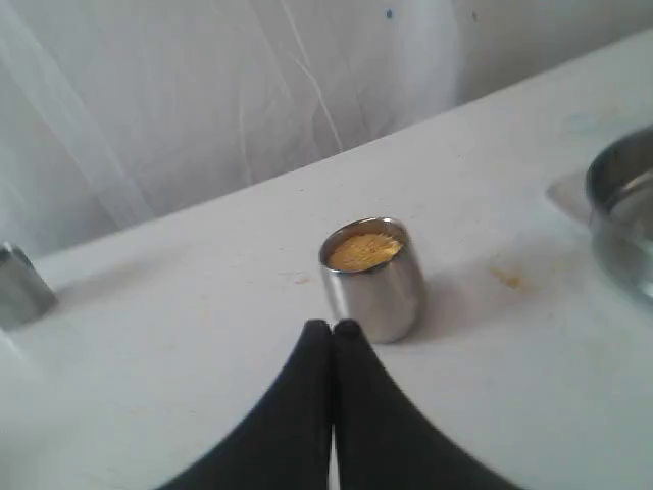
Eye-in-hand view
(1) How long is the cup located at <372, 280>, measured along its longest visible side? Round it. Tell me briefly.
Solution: Maybe 0.10 metres.
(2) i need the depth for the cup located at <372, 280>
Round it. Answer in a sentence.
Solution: It's 0.33 metres away.
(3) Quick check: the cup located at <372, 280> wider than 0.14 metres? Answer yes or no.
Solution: no
